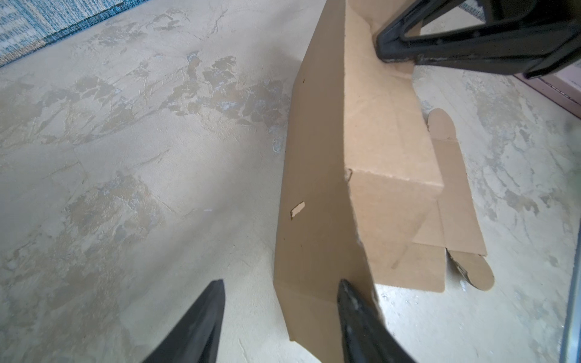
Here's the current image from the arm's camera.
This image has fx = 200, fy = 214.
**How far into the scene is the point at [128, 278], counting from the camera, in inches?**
7.6 in.

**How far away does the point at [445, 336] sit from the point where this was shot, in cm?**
20.5 cm.

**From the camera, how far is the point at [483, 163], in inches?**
11.4 in.

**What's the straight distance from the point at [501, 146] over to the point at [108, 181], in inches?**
21.0 in.

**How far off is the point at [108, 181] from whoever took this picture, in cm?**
22.5 cm.

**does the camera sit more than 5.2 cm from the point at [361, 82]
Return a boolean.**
True

